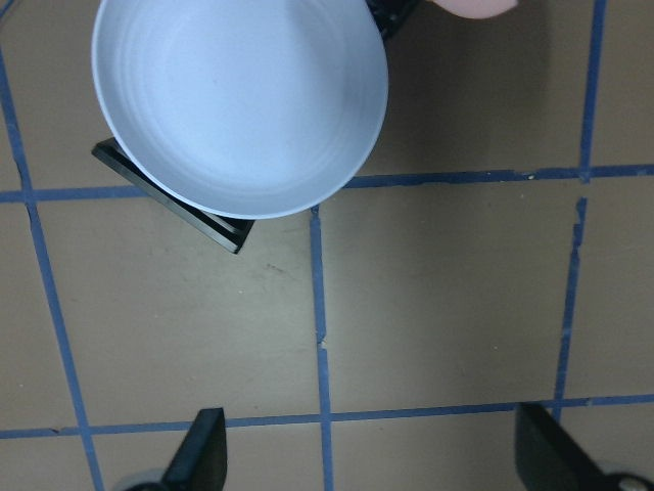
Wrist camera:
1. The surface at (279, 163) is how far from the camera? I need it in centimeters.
approximately 37.3 cm
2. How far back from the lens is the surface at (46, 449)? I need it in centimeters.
approximately 47.8 cm
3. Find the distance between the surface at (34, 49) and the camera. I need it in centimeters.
approximately 36.7 cm
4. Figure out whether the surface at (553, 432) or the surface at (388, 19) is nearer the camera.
the surface at (553, 432)
